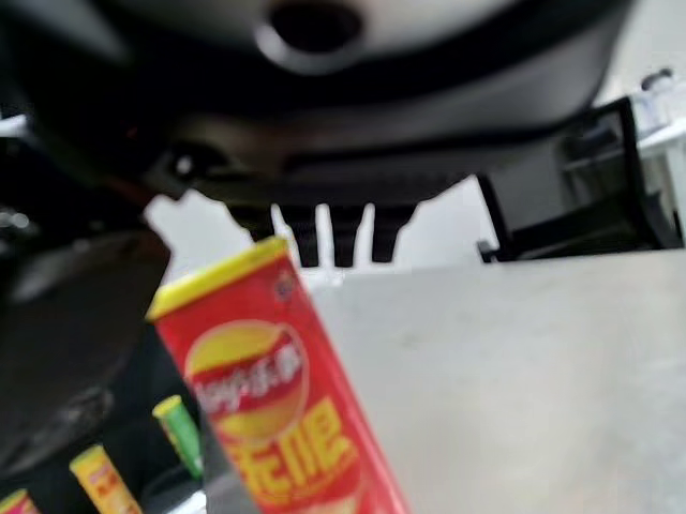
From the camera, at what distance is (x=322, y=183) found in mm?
70

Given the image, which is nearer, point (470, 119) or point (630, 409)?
point (470, 119)

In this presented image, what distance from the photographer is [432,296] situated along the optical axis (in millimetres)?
613

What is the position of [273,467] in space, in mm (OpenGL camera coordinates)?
(-29, -85, -137)

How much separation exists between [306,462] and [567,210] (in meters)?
1.191

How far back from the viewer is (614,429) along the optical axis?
0.216 m

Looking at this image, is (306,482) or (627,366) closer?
(306,482)

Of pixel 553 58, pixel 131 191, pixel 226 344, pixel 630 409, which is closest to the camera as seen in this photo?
pixel 553 58

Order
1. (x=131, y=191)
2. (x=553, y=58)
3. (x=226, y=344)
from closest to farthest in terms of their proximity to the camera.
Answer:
(x=553, y=58) → (x=131, y=191) → (x=226, y=344)

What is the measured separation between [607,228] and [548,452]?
1.071m

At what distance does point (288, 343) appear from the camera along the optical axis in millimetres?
135

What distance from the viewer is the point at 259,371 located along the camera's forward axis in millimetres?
134

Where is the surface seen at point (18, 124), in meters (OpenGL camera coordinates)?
(-0.062, 0.028, -0.061)

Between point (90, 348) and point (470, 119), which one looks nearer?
point (470, 119)

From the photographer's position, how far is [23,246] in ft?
0.206

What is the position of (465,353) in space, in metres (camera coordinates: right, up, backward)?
(0.147, -0.102, -0.384)

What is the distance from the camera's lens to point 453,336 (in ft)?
1.426

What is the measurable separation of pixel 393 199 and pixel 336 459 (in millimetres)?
118

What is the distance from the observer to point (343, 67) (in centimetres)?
4.7

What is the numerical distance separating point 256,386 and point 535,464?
0.673 ft

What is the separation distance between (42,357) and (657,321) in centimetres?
41.7

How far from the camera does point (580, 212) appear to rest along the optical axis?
1.009 meters

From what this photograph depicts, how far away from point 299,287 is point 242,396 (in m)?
0.051
